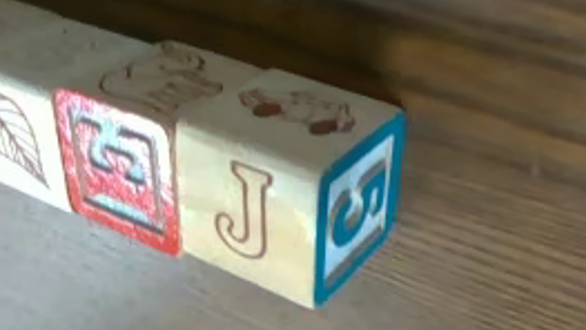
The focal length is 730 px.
[request] Judging by the image, how wide do you think the beige cube @ (290, 146) is?
[reply] 1.7 inches
[request] Along the viewing direction, how far away is the beige cube @ (290, 146)?
[reply] 4.7 inches
